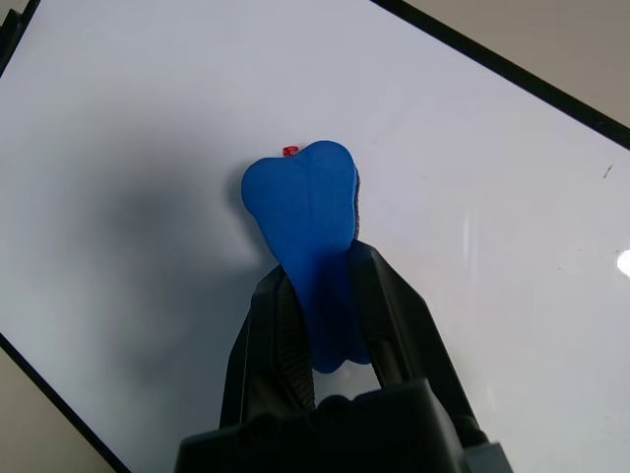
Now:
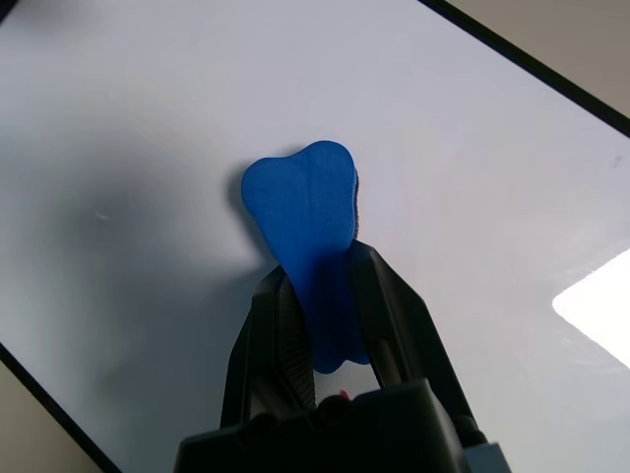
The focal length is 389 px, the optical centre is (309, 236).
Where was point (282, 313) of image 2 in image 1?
on the gripper
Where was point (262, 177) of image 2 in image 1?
moved
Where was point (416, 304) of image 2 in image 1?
on the gripper
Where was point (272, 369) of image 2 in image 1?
on the gripper
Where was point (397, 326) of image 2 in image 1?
on the gripper
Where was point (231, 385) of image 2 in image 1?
on the gripper
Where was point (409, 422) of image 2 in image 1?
on the gripper
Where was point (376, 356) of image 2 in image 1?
on the gripper
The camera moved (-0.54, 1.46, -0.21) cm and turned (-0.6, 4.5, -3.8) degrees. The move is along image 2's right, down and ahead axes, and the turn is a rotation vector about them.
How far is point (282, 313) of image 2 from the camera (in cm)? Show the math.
In image 1: it moves with the camera, so can't triangulate
Estimated depth ≈ 10.6 cm
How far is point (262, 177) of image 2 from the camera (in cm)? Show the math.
In image 1: it moved, so can't triangulate
Estimated depth ≈ 13.1 cm
